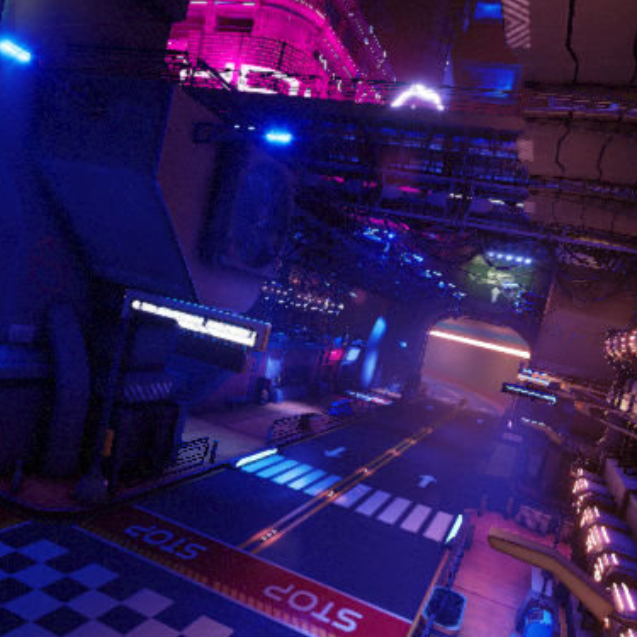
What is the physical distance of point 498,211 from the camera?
28461mm

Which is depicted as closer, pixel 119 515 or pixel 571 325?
pixel 119 515

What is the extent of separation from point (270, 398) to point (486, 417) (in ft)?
104

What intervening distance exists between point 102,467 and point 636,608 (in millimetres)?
17748

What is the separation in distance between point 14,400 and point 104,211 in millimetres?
7101

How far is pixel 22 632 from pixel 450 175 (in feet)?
89.9

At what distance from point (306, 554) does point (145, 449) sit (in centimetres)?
792

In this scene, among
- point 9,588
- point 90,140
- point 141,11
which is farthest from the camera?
point 141,11

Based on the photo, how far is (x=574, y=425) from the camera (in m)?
32.6

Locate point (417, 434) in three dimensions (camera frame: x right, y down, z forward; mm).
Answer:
(8035, 9474, 43136)

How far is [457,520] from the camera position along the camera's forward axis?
2437 cm

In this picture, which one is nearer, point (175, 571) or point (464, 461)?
point (175, 571)

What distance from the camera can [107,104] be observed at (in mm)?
17017

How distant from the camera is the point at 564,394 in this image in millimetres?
7147

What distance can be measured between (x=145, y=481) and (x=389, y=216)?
64.1 feet

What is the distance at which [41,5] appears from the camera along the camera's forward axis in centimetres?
1753

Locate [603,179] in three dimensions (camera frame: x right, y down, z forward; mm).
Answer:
(6943, -3332, 13129)

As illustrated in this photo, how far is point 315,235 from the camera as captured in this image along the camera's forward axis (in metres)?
30.3

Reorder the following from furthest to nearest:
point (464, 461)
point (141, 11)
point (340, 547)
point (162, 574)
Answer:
point (464, 461) → point (141, 11) → point (340, 547) → point (162, 574)

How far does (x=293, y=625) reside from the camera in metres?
13.8

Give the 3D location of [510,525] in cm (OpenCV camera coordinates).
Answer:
(917, 993, 2492)

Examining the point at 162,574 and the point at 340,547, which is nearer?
the point at 162,574

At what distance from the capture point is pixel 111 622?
41.1ft
